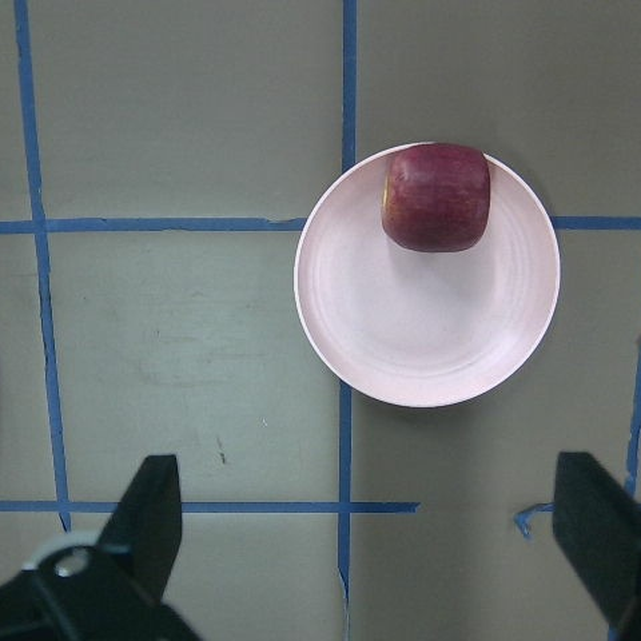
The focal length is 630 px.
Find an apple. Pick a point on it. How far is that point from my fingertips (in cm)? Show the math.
Where the fingertips would meet: pixel (365, 469), depth ≈ 15.9 cm
Apple: pixel (436, 206), depth ≈ 39.8 cm
Ahead = object depth − fingertip depth = 39.8 − 15.9 = 23.9 cm
Right of the fingertips ≈ 6.2 cm
Down from the fingertips ≈ -11.0 cm
Total distance = √(ahead² + right² + down²) = √(23.9² + 6.2² + (-11.0)²) = 27.0 cm
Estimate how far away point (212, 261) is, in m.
0.487
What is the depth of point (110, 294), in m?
0.493
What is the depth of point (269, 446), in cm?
51.7
